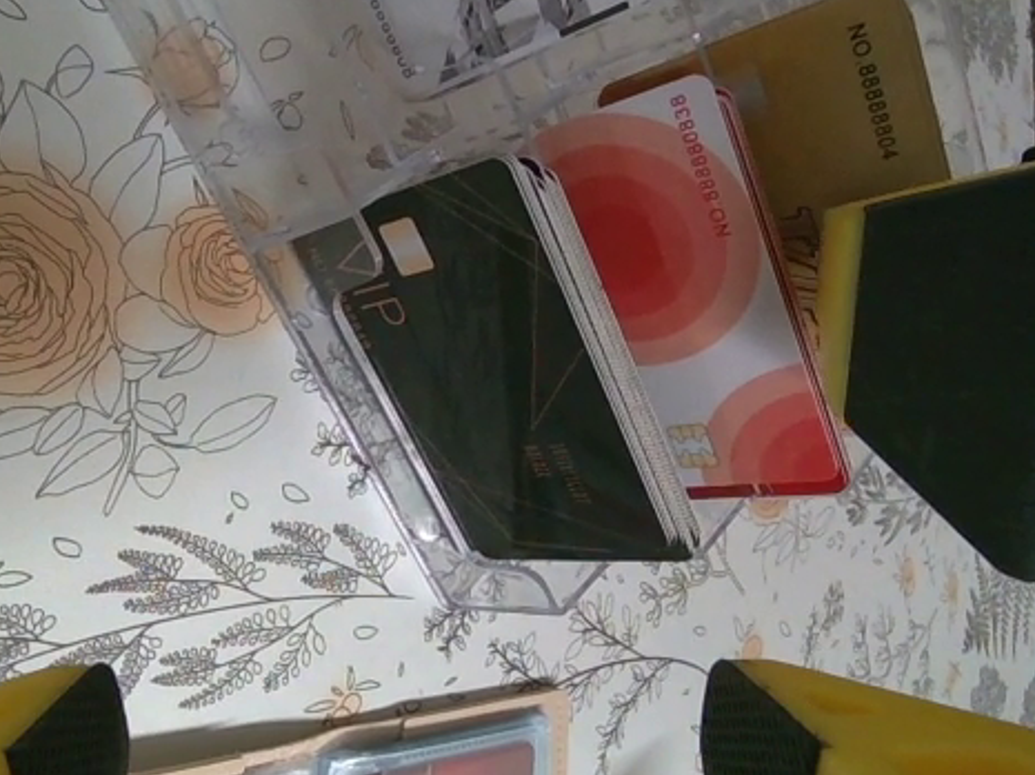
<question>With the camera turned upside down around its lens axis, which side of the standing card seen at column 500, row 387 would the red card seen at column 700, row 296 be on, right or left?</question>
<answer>left</answer>
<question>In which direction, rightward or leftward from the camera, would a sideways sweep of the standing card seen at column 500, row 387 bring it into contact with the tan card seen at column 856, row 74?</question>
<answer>rightward</answer>
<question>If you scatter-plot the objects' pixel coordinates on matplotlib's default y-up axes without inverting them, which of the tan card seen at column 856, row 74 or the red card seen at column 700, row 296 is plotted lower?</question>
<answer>the tan card</answer>
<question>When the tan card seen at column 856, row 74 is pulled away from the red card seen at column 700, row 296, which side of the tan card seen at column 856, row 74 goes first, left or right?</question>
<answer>right</answer>
